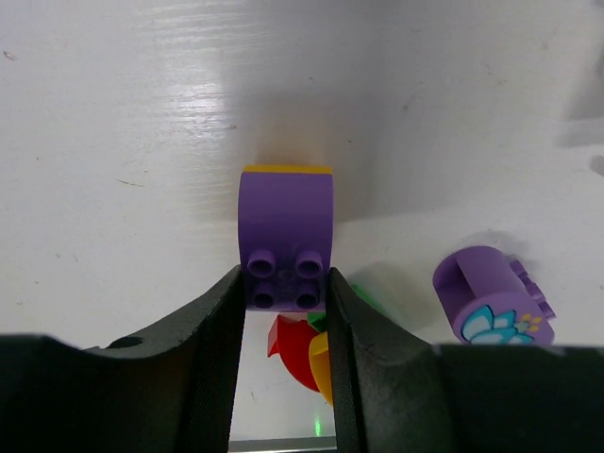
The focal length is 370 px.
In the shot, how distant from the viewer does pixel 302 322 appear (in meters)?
0.208

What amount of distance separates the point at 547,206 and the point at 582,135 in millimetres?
34

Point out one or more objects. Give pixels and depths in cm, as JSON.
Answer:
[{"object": "purple brick", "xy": [285, 226], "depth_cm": 12.4}]

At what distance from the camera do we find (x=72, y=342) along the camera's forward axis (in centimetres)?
22.1

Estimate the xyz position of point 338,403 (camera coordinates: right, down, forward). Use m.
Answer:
(0.010, 0.046, 0.096)

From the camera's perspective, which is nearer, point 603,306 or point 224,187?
point 224,187

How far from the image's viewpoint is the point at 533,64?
130 mm

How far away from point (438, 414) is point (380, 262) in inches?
6.04

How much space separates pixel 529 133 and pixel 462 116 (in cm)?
3.0

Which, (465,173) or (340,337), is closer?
(340,337)

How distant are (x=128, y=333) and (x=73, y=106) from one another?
0.446ft

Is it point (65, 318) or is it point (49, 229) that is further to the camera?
point (65, 318)

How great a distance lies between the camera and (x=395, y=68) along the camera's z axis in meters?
0.130

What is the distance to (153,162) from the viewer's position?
5.92 inches

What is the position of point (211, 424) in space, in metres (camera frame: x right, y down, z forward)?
(-0.022, 0.048, 0.091)

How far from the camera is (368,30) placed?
0.402 ft

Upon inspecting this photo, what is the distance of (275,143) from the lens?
147mm

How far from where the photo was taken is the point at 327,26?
12.2 centimetres
